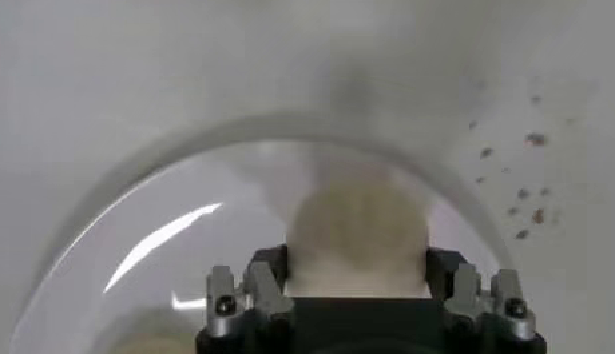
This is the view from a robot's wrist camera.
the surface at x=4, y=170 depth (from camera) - 30.6 centimetres
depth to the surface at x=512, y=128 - 33.4 centimetres
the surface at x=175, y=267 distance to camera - 30.5 centimetres
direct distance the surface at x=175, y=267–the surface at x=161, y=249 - 1.6 centimetres
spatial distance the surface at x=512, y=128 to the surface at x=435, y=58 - 8.3 centimetres
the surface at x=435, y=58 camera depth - 33.1 centimetres
